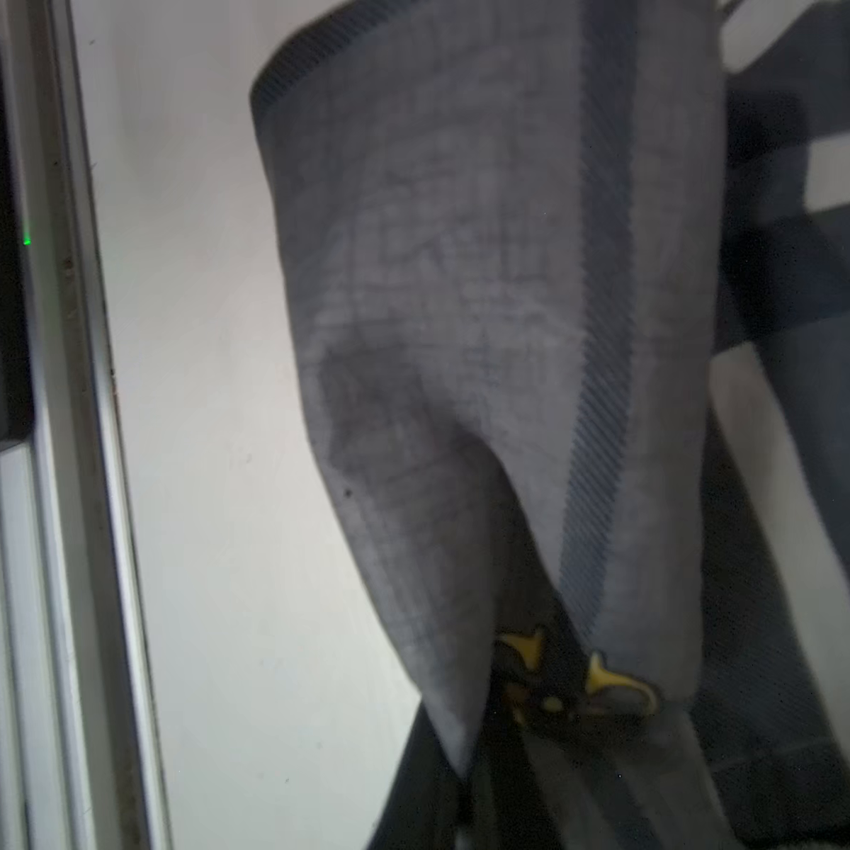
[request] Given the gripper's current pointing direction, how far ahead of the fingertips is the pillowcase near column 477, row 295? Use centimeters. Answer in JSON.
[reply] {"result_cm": 0.6}
